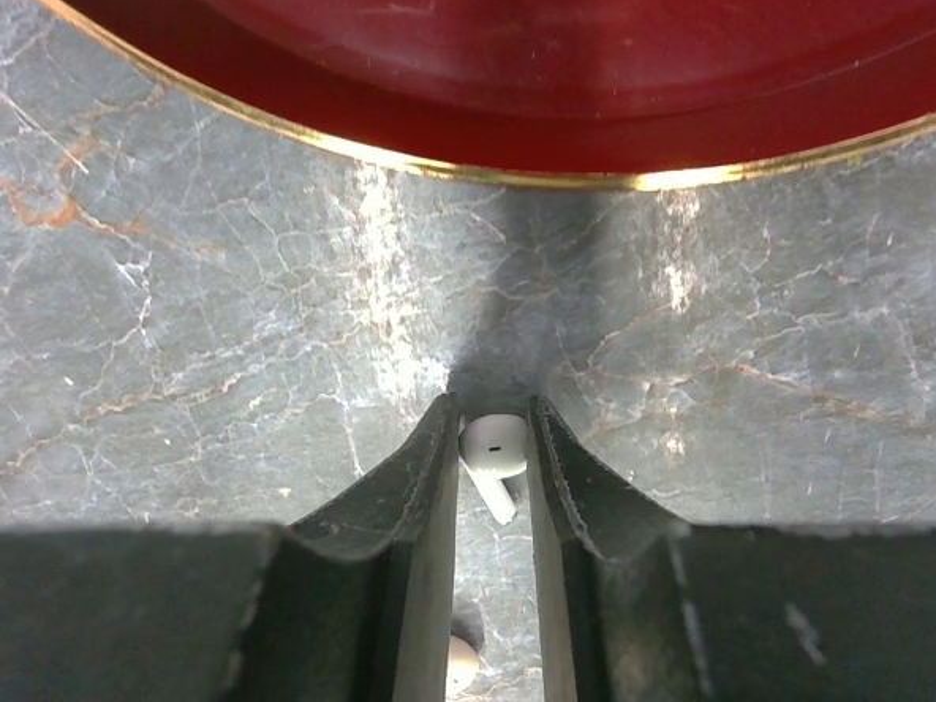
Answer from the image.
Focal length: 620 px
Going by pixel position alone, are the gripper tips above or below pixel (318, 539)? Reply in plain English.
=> In the photo, the gripper tips are above pixel (318, 539).
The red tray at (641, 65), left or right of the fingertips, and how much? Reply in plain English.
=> Taken left-right from the claw, the red tray is located 29 mm to the right.
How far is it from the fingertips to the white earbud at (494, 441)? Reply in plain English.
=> From the end effector fingertips to the white earbud at (494, 441) it is 8 mm.
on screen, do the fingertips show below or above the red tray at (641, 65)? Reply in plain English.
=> The fingertips appear below the red tray at (641, 65) in the photo.
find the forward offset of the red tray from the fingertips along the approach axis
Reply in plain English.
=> Only counting the approach direction, the red tray is forward of the fingertip plane by 34 mm.
